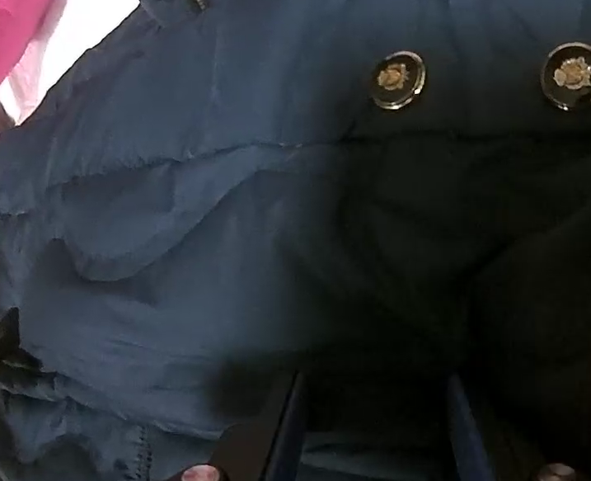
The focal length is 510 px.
Question: Kindly provide the distance between the spot at pixel 236,117 and the spot at pixel 419,366.
A: 3.4 in
B: 8.6 in
C: 5.4 in
Answer: A: 3.4 in

Question: Check: the spot at pixel 419,366 nearer than 7.8 in to camera?
A: No
B: Yes
Answer: B: Yes

Question: Depth estimate for the spot at pixel 373,138, please.
A: 7.6 in
B: 4.7 in
Answer: B: 4.7 in

Question: How much distance separates the camera from the spot at pixel 358,280?
A: 4.6 in
B: 6.9 in
Answer: A: 4.6 in

Question: am i right that the spot at pixel 480,28 is further from camera than the spot at pixel 156,342
A: Yes
B: No
Answer: B: No

Question: What distance separates the spot at pixel 236,117 from the camera?
A: 12.4 in
B: 27.0 in
C: 5.7 in
D: 58.8 in
Answer: C: 5.7 in

Question: Compute the depth of the spot at pixel 457,12 in camera coordinates.
A: 4.2 in
B: 2.2 in
Answer: A: 4.2 in

